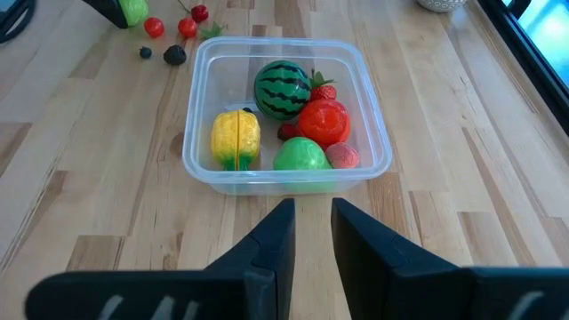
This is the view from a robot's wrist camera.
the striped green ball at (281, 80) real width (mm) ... 59
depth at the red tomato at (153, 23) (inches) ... 15.1
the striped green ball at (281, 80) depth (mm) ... 297
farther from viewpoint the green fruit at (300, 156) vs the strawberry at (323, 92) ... strawberry
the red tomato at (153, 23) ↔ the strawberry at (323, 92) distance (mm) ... 251
